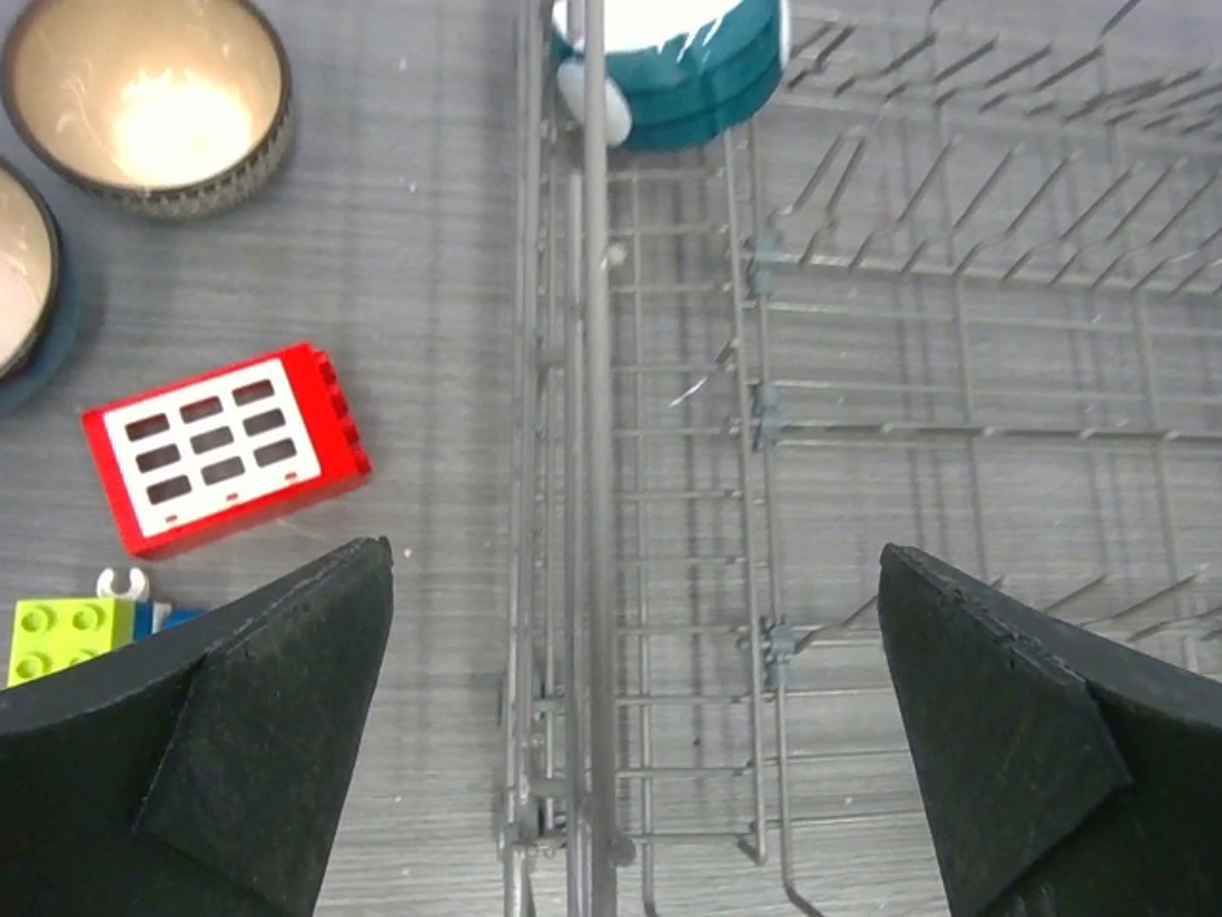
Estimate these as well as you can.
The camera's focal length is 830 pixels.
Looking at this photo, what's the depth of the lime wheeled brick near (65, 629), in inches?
11.3 in
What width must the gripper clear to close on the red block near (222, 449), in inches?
2.7 in
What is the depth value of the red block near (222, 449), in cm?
34.4 cm
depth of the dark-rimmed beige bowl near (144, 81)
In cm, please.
37.6 cm
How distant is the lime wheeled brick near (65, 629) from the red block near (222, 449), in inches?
3.5 in
